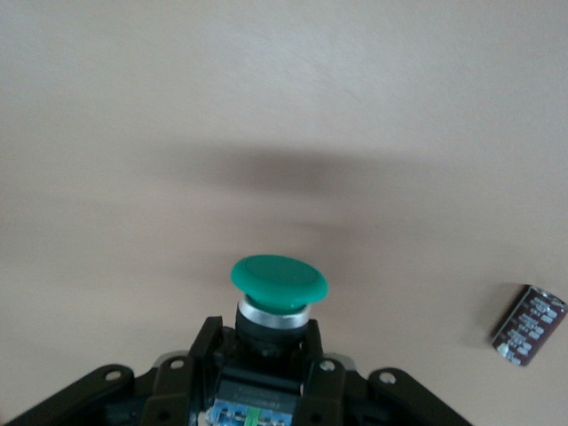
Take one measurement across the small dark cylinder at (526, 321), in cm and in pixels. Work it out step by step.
True span ≈ 6.4 cm
Endpoints: (501, 354), (549, 292)
Span in the image = √((549 − 501)² + (354 − 292)²) = 78 px
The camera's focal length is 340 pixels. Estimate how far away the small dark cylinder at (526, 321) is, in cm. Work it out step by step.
Distance from the camera = focal length × true span ÷ span in the image = 340 × 6.4 ÷ 78 = 27.9 cm
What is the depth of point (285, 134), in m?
0.265
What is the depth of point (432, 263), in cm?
28.8
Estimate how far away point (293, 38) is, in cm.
24.5
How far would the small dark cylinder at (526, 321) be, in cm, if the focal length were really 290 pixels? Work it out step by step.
Distance from the camera = focal length × true span ÷ span in the image = 290 × 6.4 ÷ 78 = 23.8 cm
